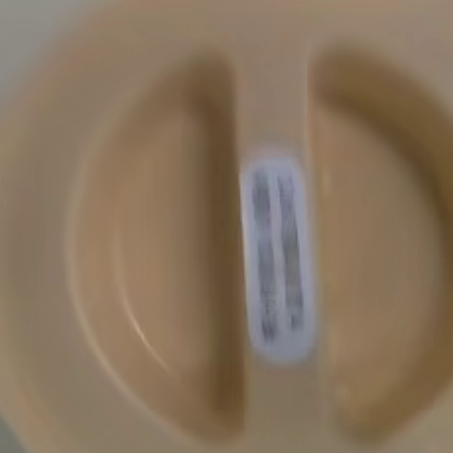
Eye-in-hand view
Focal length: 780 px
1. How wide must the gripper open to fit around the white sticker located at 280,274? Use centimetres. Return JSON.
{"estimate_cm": 1.2}
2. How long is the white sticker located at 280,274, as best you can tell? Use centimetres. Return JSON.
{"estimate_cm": 4.0}
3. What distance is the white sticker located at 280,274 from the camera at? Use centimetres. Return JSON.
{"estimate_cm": 14.6}
